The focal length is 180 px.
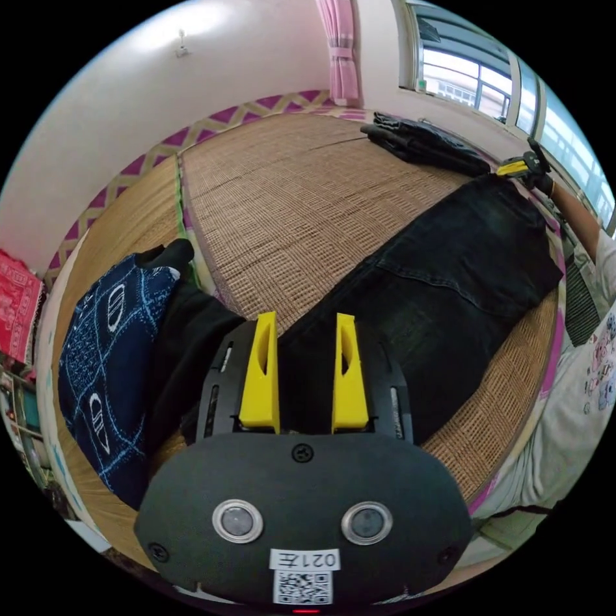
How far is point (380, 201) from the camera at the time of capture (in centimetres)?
26.0

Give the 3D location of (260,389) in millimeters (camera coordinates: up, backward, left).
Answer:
(-34, -71, 20)

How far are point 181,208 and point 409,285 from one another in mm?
460

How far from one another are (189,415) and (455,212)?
0.460 metres

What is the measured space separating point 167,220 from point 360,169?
1.407 ft

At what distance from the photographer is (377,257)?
8.01 inches

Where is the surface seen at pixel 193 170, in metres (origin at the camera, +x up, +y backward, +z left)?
(0.489, -0.469, 0.408)

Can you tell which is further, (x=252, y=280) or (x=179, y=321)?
(x=252, y=280)

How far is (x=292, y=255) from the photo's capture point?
223 mm

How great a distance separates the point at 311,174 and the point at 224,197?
0.184 m

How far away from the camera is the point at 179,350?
0.451 ft

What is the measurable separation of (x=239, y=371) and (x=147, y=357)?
13.4 centimetres

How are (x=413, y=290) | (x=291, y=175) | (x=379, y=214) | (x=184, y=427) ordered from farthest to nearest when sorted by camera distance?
(x=291, y=175) > (x=379, y=214) > (x=413, y=290) > (x=184, y=427)

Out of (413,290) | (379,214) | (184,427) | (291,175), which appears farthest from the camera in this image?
(291,175)

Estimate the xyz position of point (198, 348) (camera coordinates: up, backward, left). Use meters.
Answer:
(-0.034, -0.135, 0.091)

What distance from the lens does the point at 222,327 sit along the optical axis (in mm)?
145

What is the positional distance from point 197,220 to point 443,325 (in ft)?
1.357

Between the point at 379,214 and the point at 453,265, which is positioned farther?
the point at 379,214

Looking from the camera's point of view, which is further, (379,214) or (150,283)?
(379,214)

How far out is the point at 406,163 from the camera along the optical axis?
1.065ft

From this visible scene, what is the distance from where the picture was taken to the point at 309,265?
214 millimetres

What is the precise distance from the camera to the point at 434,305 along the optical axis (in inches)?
6.60

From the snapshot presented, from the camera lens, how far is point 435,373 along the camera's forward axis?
0.139 metres
